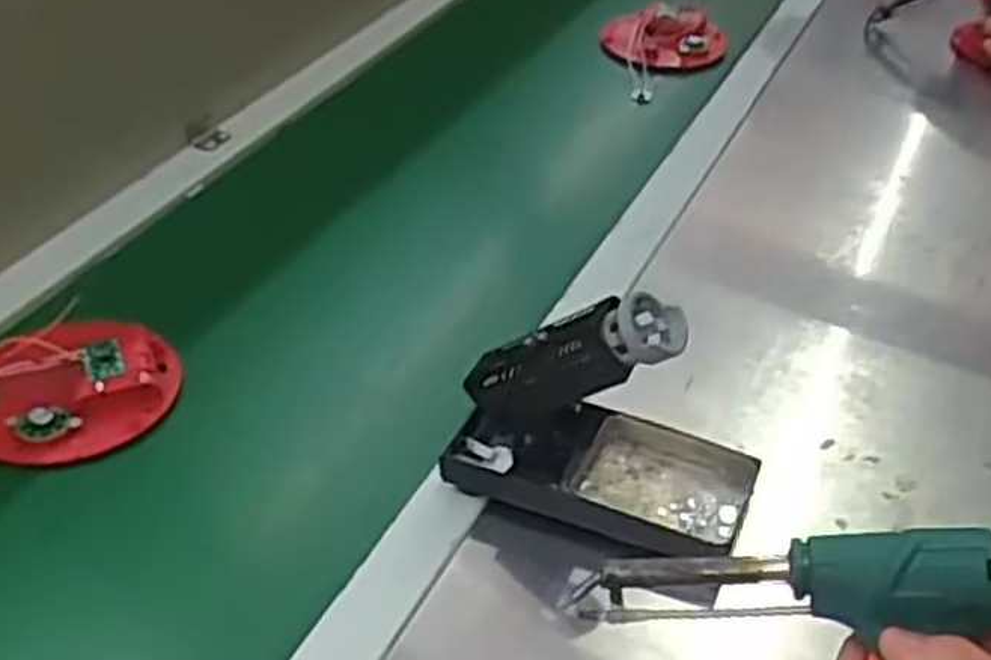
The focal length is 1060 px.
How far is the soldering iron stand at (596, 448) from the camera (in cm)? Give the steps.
Opposite edges: (469, 371), (761, 466)
True size ~ 16.0 cm
Size in pixels = sqrt((761 - 469)**2 + (466 - 371)**2) = 307 px
Depth = focal length * true size / size in pixels = 1060 * 16.0 / 307 = 55.2 cm
